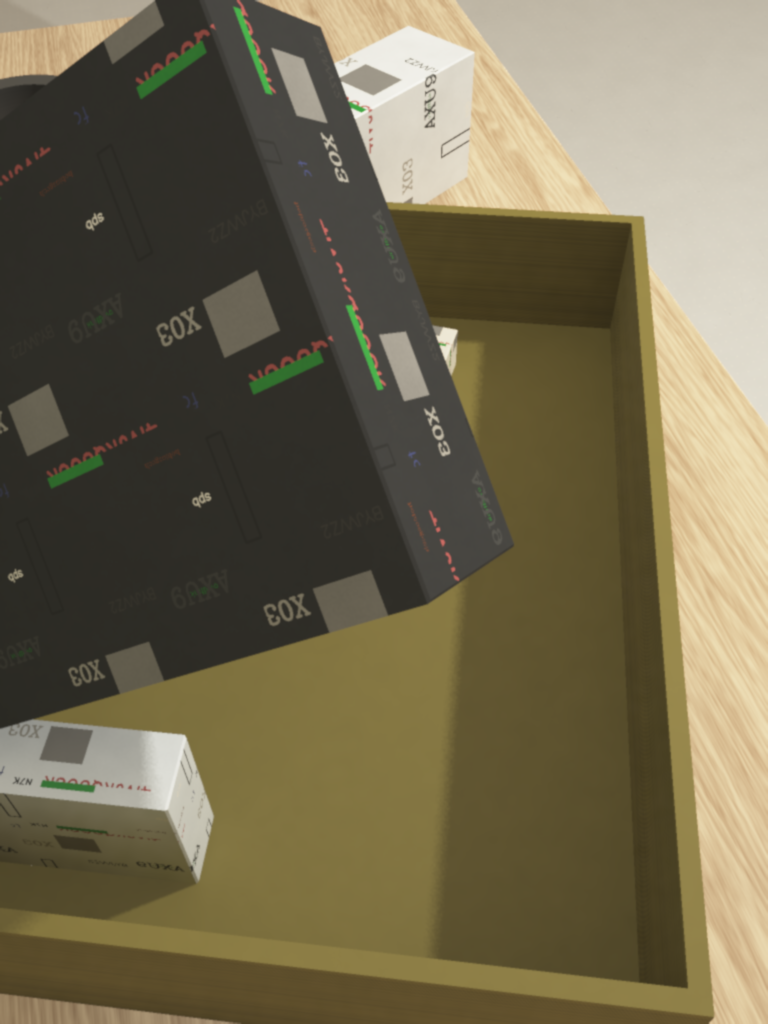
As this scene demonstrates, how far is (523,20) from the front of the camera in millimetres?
2412

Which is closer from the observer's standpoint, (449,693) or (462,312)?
(449,693)

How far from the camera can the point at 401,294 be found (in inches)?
10.94

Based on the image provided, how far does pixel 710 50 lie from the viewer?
2.30m

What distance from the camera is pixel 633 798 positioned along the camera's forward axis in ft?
1.32

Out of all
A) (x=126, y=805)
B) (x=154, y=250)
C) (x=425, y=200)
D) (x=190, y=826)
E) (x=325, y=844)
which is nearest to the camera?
(x=154, y=250)

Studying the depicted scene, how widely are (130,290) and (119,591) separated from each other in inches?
3.31

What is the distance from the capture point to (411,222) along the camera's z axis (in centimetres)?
55.7

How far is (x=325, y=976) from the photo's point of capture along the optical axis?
30.2cm

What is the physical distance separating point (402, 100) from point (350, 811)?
1.391 ft

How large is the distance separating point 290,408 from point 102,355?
60 millimetres

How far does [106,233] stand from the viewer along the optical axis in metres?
0.26

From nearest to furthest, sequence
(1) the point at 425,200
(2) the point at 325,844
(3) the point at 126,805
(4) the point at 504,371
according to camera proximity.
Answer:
(3) the point at 126,805
(2) the point at 325,844
(4) the point at 504,371
(1) the point at 425,200

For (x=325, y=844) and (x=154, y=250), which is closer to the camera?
(x=154, y=250)

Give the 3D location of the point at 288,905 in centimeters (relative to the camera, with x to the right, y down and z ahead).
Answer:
(-3.6, 14.8, 38.1)

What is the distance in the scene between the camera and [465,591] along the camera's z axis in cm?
47.4

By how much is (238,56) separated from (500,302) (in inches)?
14.34

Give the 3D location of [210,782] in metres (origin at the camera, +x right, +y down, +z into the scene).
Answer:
(-0.071, 0.110, 0.414)

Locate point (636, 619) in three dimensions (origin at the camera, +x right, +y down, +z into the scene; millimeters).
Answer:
(107, 45, 428)

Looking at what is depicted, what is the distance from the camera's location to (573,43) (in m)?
2.33

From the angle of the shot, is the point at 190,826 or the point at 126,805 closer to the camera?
the point at 126,805

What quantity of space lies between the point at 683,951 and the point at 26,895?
240 millimetres

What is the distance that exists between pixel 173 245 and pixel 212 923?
0.25 meters
